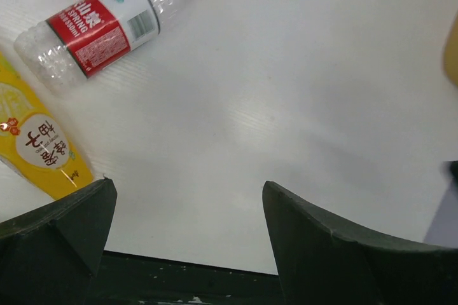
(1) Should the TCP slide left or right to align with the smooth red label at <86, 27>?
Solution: Left.
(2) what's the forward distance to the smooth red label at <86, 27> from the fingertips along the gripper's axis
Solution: 159 mm.
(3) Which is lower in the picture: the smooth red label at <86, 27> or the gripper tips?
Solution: The gripper tips.
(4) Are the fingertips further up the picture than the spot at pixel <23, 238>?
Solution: Yes.
